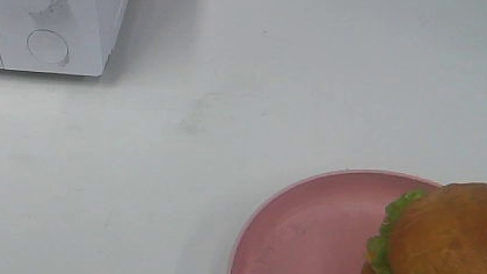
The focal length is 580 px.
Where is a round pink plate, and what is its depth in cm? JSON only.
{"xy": [299, 252], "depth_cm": 41.2}
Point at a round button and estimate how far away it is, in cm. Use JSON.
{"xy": [46, 45], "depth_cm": 50.6}
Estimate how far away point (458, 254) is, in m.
0.300
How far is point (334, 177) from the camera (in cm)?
43.1
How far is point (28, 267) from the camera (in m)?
0.412
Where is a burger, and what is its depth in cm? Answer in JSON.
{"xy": [445, 269], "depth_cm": 30.2}
